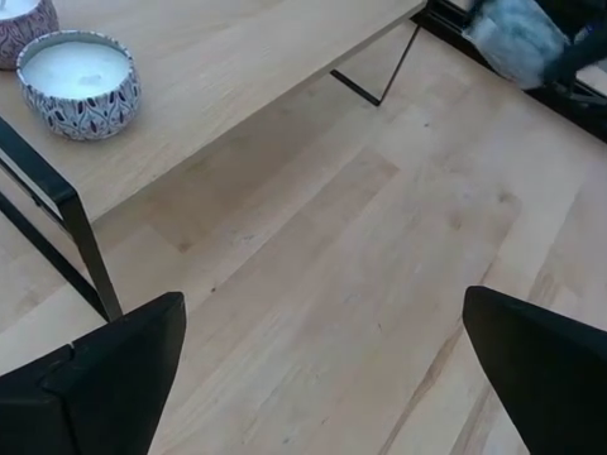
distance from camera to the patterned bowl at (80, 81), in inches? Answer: Approx. 9.0 inches.
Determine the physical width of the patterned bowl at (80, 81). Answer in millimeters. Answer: Approx. 60 millimeters.
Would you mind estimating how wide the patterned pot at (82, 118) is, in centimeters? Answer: Approx. 6.0 centimeters.
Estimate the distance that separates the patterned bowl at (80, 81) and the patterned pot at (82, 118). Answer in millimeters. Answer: Approx. 25 millimeters.
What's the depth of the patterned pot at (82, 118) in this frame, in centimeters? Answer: Approx. 22.0 centimeters.
